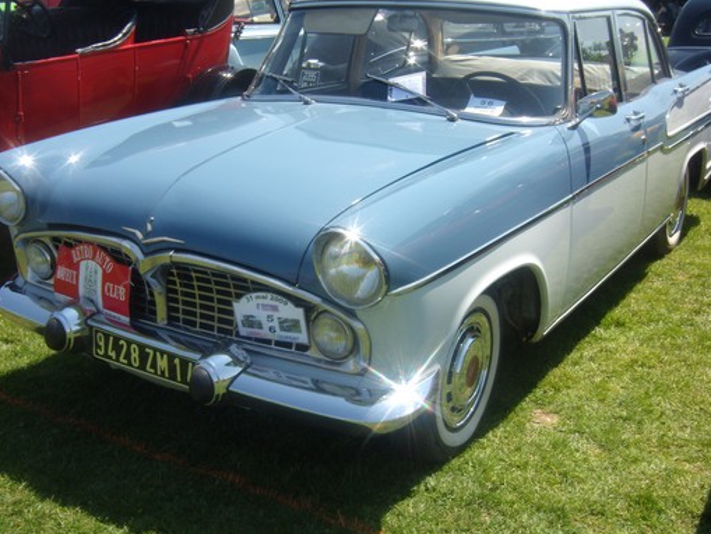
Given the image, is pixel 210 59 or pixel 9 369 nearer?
pixel 9 369

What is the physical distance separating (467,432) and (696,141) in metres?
2.96

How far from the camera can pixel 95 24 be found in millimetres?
6209

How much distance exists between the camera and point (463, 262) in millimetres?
2773

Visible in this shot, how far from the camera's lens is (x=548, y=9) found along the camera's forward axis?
3673 mm

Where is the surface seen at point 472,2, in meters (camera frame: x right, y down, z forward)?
(0.51, -1.16, 3.71)

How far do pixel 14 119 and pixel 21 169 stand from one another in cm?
184

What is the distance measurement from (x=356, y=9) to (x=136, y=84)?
88.1 inches

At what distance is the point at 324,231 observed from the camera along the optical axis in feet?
8.19

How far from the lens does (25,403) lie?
3459mm

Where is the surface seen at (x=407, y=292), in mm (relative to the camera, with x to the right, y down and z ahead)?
(156, 78, 2559)

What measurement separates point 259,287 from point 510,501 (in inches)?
45.1

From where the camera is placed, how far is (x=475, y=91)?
365 centimetres

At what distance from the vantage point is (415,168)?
114 inches

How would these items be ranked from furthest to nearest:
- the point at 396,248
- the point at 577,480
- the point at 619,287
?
the point at 619,287, the point at 577,480, the point at 396,248

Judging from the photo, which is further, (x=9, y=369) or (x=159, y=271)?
(x=9, y=369)

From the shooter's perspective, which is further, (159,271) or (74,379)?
(74,379)

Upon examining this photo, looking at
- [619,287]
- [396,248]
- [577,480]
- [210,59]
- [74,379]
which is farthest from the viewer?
[210,59]

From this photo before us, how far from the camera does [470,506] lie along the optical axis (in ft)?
9.44

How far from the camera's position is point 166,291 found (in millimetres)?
2880

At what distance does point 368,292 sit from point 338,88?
1.70 metres

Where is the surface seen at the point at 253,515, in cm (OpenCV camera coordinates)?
(-34, 82, 278)

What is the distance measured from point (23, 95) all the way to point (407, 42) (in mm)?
2453
